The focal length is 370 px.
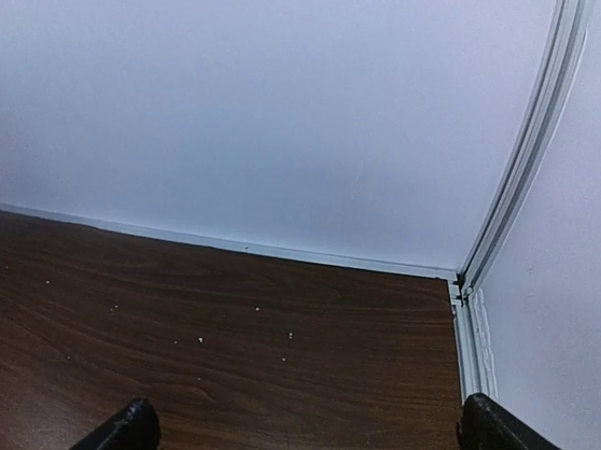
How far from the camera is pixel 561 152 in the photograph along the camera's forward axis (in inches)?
13.11

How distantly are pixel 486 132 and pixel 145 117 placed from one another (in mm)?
450

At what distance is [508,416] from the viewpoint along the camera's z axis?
7.3 centimetres

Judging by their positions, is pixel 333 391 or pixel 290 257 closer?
pixel 333 391

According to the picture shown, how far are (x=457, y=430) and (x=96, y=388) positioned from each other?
0.425m

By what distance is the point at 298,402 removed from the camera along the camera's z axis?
37.5 cm

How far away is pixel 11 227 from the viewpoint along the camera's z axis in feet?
1.847

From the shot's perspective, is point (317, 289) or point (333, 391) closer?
point (333, 391)

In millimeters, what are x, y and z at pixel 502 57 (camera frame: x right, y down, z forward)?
(229, -191, 342)

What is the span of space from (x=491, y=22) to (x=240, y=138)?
1.113ft

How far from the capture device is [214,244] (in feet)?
1.838

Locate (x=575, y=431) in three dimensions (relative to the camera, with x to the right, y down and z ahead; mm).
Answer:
(242, 182, 222)

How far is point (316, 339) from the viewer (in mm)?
441

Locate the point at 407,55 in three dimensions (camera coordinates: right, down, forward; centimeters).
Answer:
(11.9, -18.9, 36.6)

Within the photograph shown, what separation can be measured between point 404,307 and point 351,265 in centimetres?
10.3

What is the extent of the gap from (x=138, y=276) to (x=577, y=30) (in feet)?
2.125

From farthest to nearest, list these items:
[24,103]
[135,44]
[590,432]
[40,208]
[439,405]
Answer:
[40,208] → [24,103] → [135,44] → [439,405] → [590,432]

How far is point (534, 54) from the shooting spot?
12.95 inches

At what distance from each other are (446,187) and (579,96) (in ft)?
0.708

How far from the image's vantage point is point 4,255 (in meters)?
0.506

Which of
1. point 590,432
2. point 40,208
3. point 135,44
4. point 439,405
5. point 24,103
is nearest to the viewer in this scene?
point 590,432

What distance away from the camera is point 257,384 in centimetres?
38.9

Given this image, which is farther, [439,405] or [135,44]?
[135,44]
